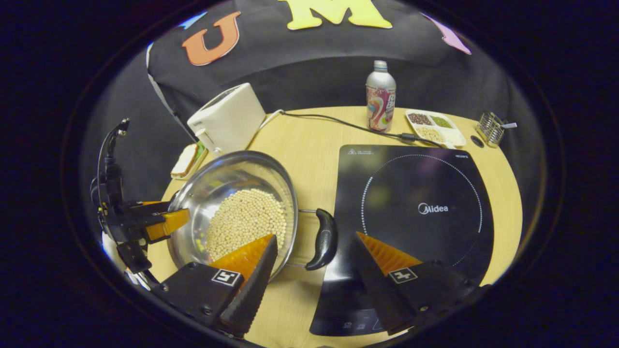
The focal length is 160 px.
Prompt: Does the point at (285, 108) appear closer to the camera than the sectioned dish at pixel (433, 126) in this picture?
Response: no

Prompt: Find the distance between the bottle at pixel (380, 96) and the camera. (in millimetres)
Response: 256

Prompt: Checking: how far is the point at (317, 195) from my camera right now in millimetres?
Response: 275

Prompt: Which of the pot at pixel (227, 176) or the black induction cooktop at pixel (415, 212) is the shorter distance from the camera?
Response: black induction cooktop

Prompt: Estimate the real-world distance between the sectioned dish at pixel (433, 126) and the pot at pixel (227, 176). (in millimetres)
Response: 502

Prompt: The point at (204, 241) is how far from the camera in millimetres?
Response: 228

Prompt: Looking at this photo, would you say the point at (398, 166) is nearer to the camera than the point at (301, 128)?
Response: yes

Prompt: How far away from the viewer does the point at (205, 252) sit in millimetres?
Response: 212

